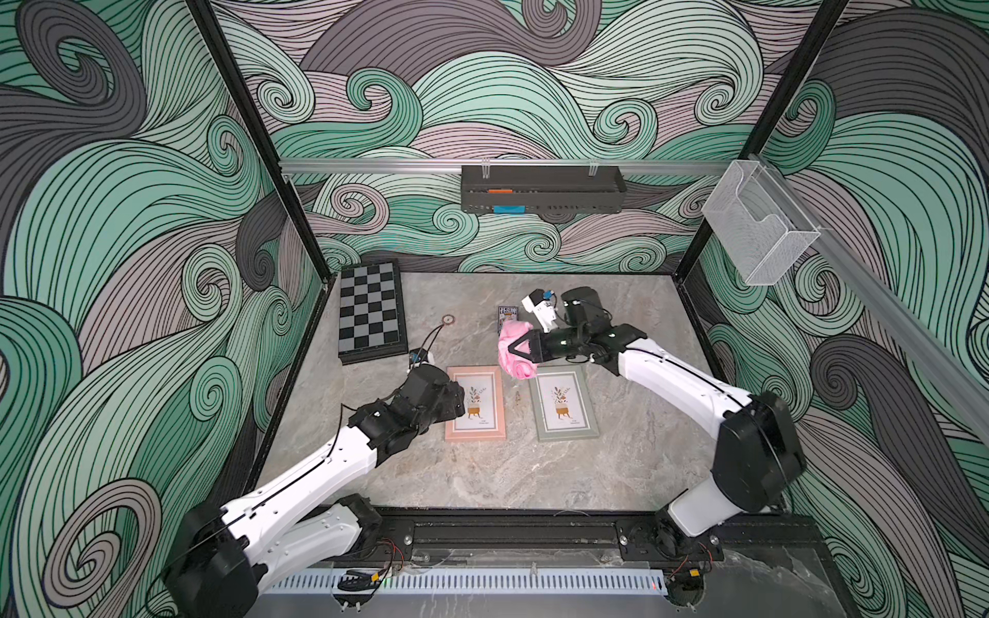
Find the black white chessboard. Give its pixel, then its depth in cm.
(372, 320), 106.6 cm
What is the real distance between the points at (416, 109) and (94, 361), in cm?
75.5
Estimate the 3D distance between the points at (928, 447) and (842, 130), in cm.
57.3
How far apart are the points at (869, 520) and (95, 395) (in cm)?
127.4
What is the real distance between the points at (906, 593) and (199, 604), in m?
1.02
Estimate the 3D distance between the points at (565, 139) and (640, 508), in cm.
86.6
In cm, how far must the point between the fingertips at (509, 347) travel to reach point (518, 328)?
5.3
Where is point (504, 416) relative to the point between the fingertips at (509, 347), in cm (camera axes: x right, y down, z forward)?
-0.7, 17.6, 8.6
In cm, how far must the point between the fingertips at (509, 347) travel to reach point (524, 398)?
20.4
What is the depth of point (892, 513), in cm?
62.9
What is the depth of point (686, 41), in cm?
77.2
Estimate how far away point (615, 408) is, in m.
0.94
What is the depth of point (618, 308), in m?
1.15
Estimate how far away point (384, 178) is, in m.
1.02
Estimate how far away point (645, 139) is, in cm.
93.6
